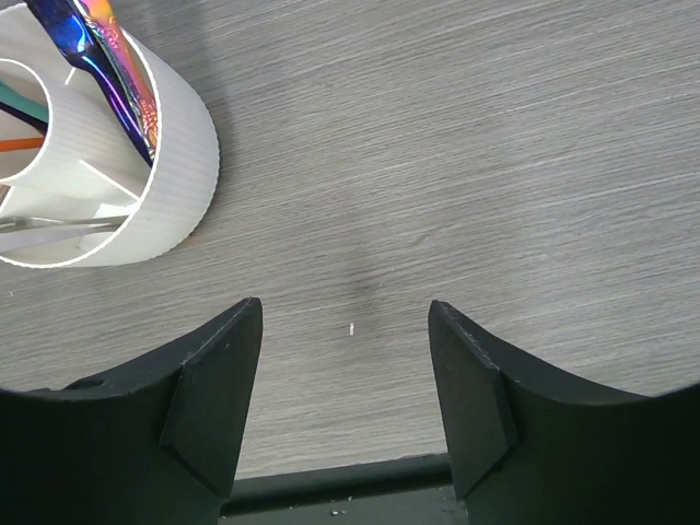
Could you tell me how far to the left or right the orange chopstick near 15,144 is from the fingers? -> Left: 19.7 centimetres.
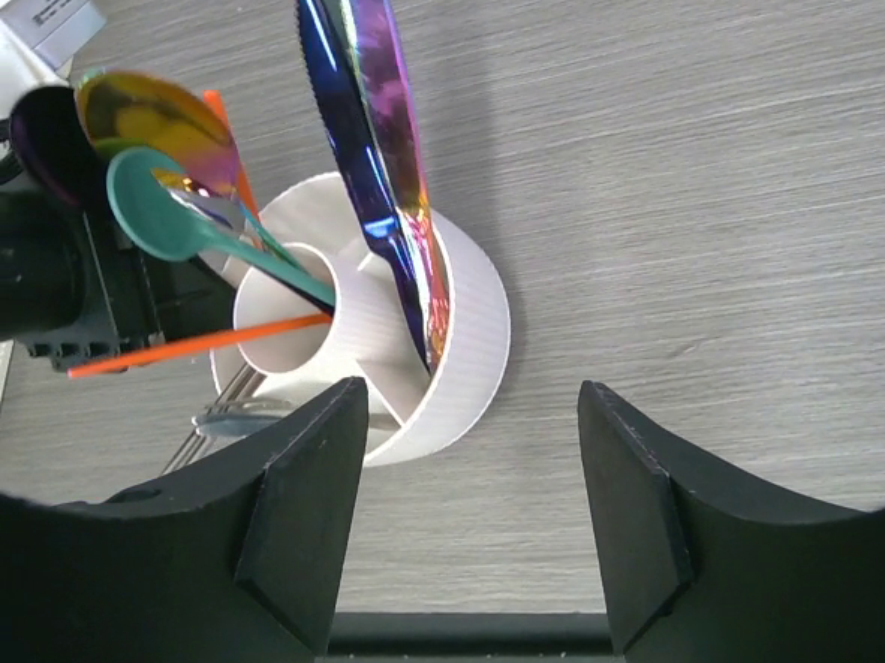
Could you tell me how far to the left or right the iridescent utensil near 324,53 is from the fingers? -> Left: 5.7 centimetres.
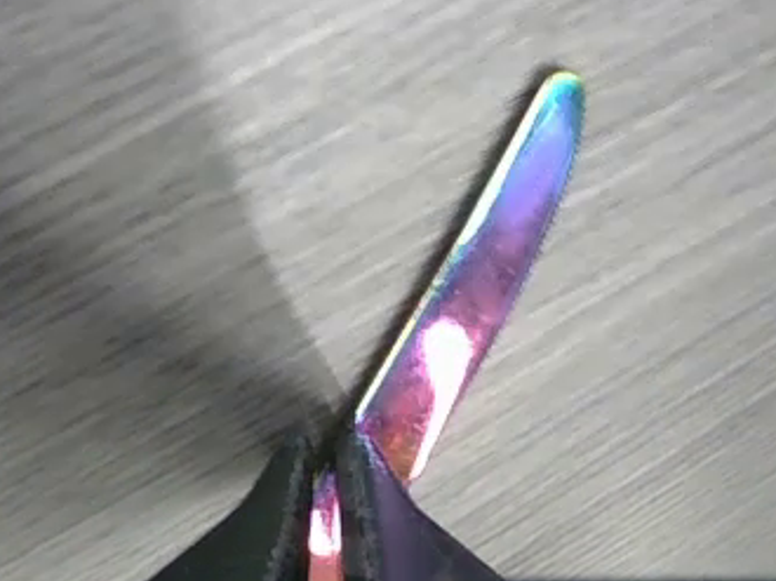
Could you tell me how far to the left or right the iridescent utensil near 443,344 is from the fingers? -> Right: 1.9 centimetres.
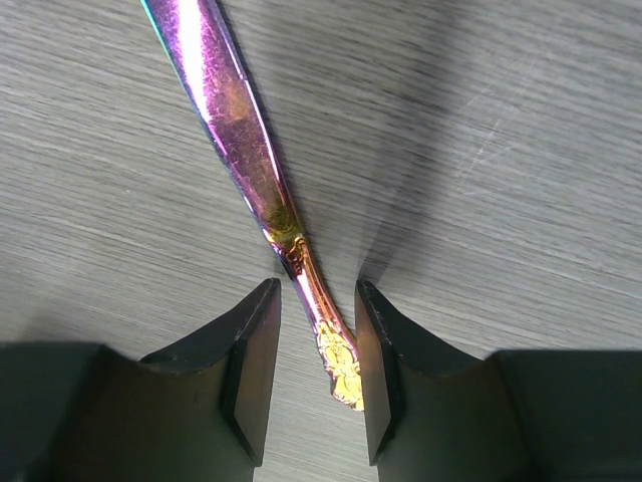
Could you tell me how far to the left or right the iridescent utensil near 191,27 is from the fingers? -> Left: 3.1 centimetres.
